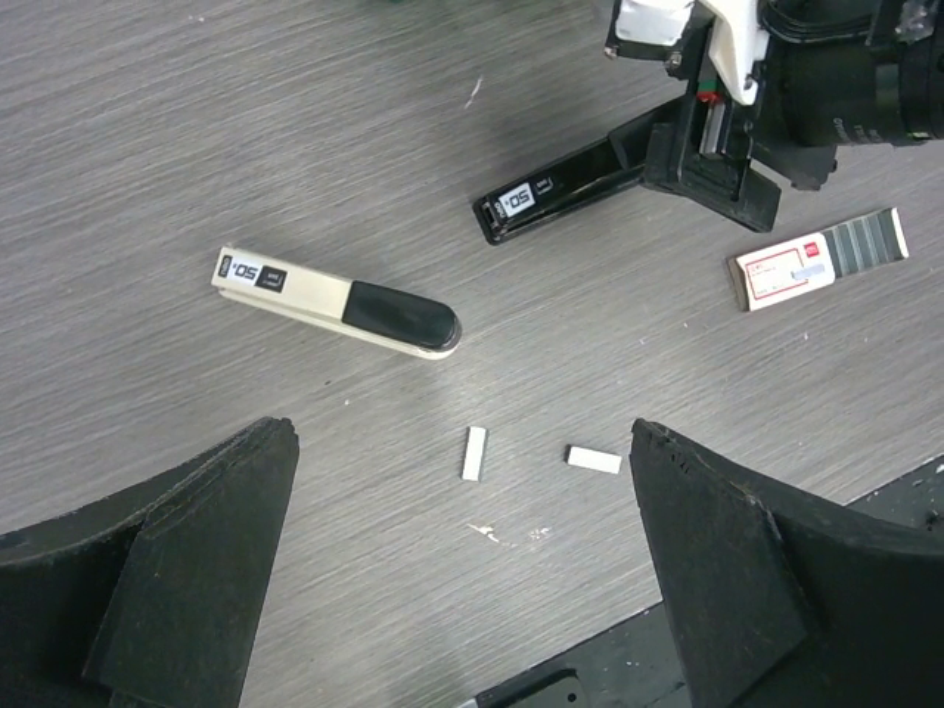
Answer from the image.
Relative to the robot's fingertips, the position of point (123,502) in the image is lower.
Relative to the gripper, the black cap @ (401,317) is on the left.
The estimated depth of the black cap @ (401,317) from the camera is 0.32 m.
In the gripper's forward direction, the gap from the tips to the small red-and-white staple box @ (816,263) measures 0.23 m.
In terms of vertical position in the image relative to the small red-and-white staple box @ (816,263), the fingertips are further down.
